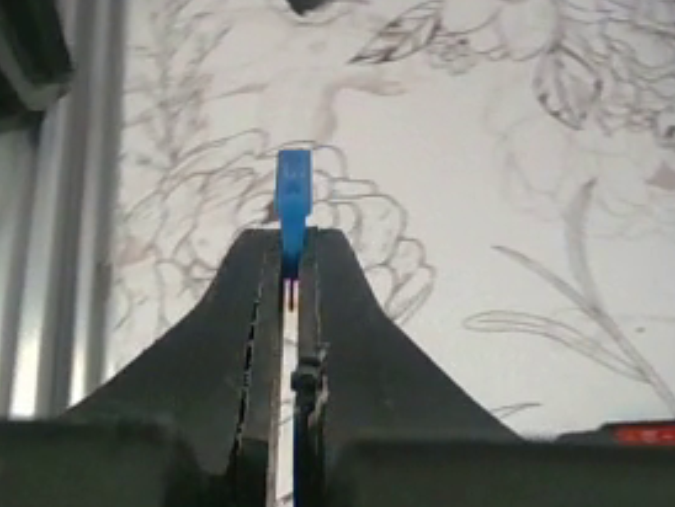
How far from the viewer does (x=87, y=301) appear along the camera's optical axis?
15.98 inches

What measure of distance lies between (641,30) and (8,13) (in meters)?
0.36

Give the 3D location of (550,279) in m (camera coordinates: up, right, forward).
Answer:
(-0.009, 0.079, 0.370)

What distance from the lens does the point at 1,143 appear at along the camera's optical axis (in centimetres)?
45.7

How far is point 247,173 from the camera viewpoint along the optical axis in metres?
0.42

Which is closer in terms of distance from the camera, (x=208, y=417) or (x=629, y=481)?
(x=629, y=481)

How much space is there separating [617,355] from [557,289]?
0.106 ft

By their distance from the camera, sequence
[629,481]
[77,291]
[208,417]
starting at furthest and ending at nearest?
[77,291], [208,417], [629,481]

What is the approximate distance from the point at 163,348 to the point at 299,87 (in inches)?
13.84

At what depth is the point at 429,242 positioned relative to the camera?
387 millimetres

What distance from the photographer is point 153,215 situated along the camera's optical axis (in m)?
0.42

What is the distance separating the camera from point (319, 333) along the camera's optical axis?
101mm

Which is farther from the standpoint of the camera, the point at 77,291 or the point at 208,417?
the point at 77,291

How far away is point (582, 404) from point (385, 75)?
0.17 meters

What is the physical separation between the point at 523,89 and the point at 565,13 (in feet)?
0.15

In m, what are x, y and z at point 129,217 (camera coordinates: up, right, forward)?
(0.016, -0.091, 0.422)

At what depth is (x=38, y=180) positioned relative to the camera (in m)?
0.44

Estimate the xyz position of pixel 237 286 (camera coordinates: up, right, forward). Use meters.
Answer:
(-0.004, -0.012, 0.116)

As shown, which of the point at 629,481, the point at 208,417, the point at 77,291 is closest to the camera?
the point at 629,481

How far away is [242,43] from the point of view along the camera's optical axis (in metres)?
0.46

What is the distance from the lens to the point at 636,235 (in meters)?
0.37

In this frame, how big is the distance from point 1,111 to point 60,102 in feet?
0.09
